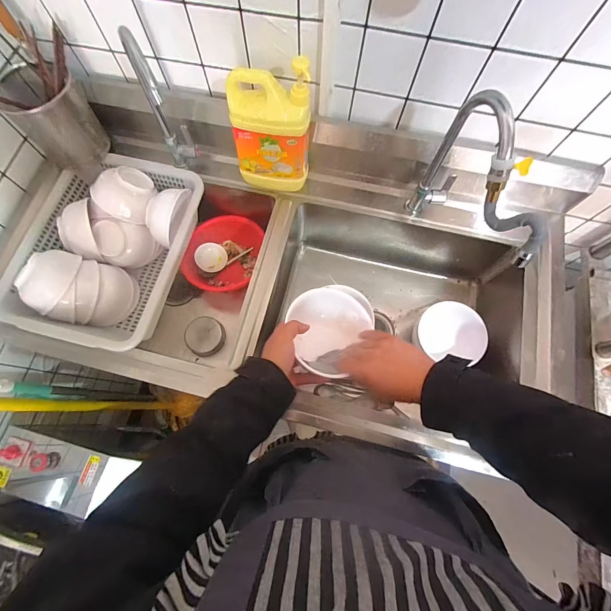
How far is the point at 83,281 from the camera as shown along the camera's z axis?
0.66 meters

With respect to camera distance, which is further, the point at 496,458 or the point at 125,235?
the point at 125,235

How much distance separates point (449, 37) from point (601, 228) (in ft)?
2.00

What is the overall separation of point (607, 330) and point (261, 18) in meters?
0.99

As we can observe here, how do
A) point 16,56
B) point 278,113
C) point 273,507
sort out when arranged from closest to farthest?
point 273,507 → point 278,113 → point 16,56

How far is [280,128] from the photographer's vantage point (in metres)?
0.57

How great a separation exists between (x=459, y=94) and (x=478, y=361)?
52.5 cm

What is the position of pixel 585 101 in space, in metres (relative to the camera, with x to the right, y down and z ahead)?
(0.472, -0.344, 0.557)

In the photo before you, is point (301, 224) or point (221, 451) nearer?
point (221, 451)

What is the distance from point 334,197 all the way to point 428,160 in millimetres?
212

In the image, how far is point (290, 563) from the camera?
219 millimetres

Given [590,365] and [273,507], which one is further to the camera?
[590,365]

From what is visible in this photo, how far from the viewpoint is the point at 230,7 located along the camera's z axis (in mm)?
536

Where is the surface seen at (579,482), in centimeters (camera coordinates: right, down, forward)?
(24.4, 15.8, 28.0)

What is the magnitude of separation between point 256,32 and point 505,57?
413mm

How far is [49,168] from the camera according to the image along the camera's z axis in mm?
754

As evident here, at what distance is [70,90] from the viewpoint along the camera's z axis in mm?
648

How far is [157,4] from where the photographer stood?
561mm

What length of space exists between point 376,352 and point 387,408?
0.34 metres

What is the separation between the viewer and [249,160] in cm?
65.6

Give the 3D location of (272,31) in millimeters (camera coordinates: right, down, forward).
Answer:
(-59, -474, 555)

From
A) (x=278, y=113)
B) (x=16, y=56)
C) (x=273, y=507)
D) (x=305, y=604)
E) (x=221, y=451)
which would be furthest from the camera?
(x=16, y=56)

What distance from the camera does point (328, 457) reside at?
1.336 feet
